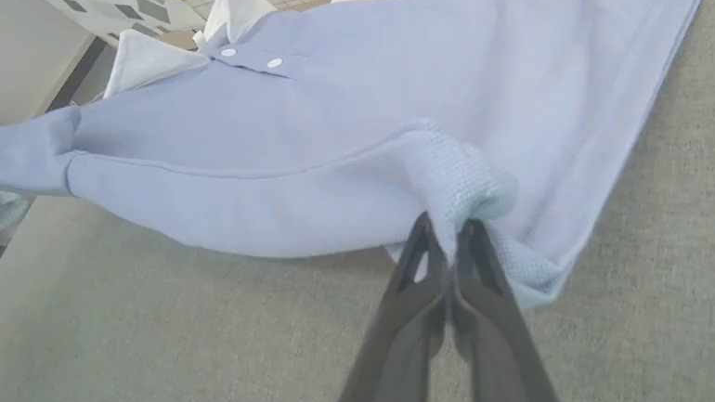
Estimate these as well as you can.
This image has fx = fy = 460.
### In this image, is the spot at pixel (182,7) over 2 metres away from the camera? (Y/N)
N

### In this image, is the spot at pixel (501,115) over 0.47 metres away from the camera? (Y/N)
N

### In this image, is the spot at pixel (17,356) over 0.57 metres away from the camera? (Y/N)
N

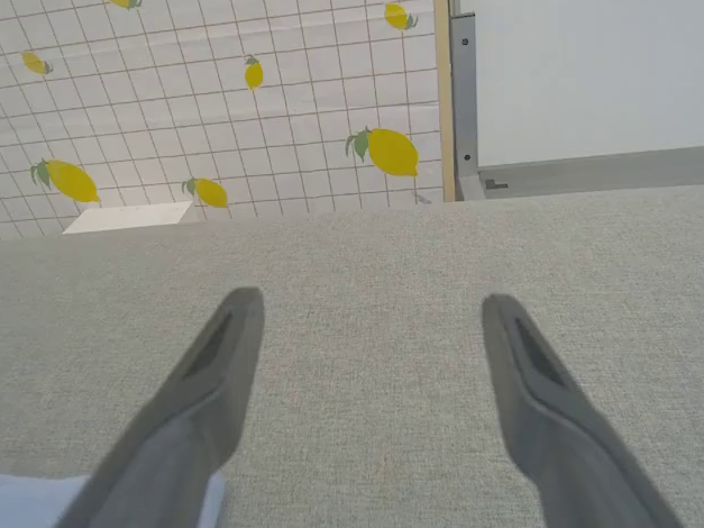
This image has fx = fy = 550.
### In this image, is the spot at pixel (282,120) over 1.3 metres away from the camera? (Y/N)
N

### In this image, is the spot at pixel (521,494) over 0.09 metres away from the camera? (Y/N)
Y

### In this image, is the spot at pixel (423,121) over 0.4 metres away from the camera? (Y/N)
Y

